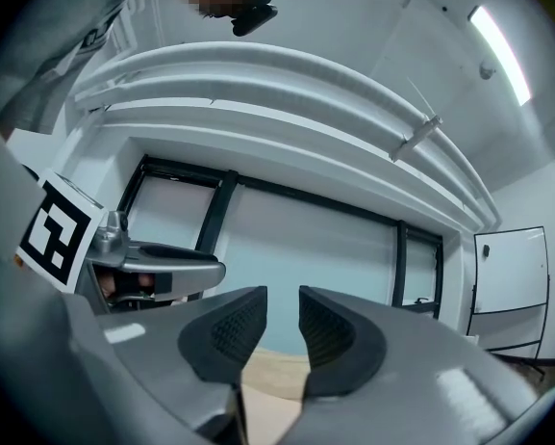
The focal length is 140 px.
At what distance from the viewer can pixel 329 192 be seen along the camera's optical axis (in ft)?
3.52

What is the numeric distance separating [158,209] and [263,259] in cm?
94.3

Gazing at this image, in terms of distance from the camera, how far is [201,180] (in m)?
1.04

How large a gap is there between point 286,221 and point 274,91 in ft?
2.87

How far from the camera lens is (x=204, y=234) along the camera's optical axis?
3.066 ft

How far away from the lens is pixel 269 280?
1019mm

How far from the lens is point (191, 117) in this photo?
82.3 cm

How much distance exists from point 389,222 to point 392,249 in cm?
27.8

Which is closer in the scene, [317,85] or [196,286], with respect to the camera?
[196,286]

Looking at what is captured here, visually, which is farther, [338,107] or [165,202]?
[165,202]

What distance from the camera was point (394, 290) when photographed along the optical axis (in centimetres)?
107.2

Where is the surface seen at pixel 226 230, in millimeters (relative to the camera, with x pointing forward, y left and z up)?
(1060, 384, -63)

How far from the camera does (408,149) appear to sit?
64.2 centimetres

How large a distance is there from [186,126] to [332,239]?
144.8 cm

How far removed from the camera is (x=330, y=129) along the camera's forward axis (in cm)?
78.6

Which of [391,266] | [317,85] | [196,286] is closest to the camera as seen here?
[196,286]

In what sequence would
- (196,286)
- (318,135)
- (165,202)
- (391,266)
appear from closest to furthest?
(196,286) < (318,135) < (165,202) < (391,266)

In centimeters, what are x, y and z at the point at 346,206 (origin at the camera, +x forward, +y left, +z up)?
(119.7, -61.4, 13.7)

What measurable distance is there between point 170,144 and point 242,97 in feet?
2.08

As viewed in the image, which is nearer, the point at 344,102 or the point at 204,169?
the point at 344,102

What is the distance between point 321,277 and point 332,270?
4.33 inches

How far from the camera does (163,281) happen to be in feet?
0.33

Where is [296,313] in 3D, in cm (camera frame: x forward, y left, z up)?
(98.6, -13.9, -68.3)
